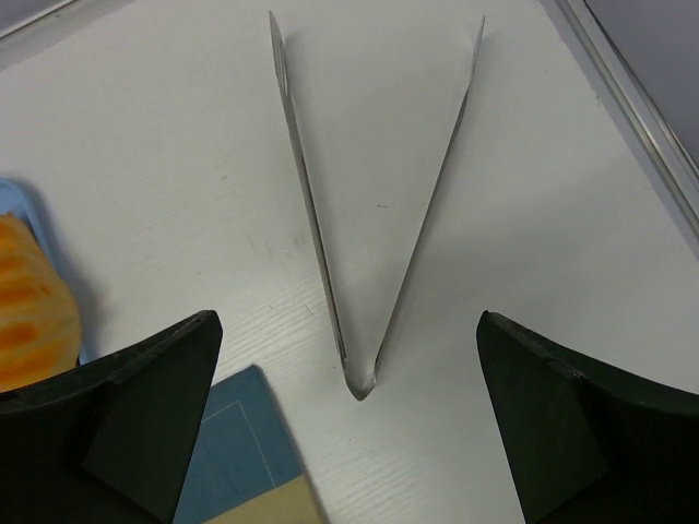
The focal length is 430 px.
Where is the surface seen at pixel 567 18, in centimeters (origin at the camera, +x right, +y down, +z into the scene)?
(17.1, -18.7, 32.8)

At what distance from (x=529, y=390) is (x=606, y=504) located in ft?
0.108

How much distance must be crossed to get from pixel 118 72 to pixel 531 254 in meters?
0.346

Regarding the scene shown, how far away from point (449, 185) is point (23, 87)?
34.5cm

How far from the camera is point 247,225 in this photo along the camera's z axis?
319 millimetres

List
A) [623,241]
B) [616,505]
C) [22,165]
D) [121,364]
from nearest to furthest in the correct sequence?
[616,505] → [121,364] → [623,241] → [22,165]

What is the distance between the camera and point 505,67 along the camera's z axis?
32.0 cm

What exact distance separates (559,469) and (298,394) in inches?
9.25

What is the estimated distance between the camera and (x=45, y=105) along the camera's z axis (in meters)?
0.338

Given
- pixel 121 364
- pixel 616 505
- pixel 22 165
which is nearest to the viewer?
pixel 616 505

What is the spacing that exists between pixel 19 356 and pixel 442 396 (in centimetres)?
27.9

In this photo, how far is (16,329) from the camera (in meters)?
0.267

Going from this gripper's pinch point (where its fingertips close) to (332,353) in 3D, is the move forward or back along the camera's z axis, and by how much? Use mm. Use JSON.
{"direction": "forward", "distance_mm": 158}

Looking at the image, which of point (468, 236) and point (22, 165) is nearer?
point (468, 236)

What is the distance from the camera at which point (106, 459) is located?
3.25 inches

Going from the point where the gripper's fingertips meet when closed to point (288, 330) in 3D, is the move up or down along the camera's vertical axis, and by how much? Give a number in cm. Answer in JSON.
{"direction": "down", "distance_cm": 3.0}

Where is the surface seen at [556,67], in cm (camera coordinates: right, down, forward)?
(15.7, -14.4, 31.7)

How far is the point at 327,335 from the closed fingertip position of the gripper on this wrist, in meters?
0.163

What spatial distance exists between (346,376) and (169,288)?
0.476ft

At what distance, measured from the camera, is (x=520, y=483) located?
111 millimetres

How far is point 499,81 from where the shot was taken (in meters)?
0.319

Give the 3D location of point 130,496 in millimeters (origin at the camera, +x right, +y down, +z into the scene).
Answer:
(-46, 51, 91)

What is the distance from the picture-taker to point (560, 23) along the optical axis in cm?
32.7

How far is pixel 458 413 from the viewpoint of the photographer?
0.979 ft

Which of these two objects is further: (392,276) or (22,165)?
(22,165)

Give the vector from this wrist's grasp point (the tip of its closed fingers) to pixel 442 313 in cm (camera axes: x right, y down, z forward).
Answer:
(6.9, 1.7, 15.6)

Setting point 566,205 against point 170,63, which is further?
point 170,63
